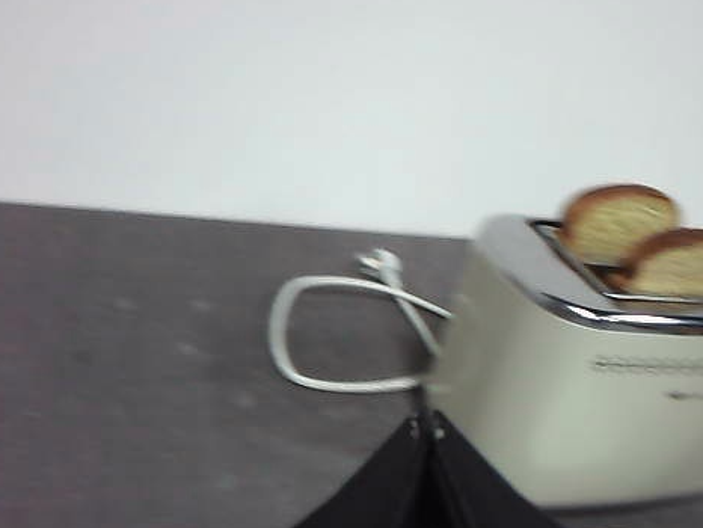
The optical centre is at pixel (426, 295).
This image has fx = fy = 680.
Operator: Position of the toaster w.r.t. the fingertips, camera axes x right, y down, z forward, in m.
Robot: [0.114, 0.038, 0.304]
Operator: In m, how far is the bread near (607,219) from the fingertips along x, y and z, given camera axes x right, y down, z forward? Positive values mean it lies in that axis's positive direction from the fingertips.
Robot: [0.130, -0.081, 0.361]
